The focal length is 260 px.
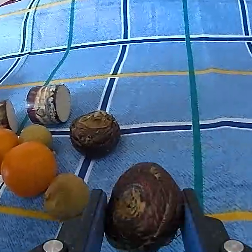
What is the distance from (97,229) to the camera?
3.58 inches

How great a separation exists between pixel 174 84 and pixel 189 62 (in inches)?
1.83

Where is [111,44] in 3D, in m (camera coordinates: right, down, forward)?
(-0.020, -0.105, 0.327)

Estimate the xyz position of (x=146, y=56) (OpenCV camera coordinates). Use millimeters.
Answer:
(22, -79, 292)

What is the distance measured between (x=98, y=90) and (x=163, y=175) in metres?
0.160

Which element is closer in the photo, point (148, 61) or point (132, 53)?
point (148, 61)

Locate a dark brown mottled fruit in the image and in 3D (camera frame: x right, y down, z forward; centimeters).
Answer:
(144, 208), at (0.7, 3.3, 10.1)

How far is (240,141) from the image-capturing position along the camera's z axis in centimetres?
17.7

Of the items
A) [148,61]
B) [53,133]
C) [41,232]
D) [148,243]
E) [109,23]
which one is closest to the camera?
[148,243]

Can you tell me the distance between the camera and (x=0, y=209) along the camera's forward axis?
0.165 metres

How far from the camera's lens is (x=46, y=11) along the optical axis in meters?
0.355

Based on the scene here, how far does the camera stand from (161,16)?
317 millimetres

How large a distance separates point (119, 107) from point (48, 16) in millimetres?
223

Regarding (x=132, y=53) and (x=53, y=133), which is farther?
(x=132, y=53)

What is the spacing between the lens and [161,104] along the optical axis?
222mm

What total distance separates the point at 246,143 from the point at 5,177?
6.65 inches

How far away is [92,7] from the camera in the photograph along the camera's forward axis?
0.338m

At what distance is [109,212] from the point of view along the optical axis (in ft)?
0.350
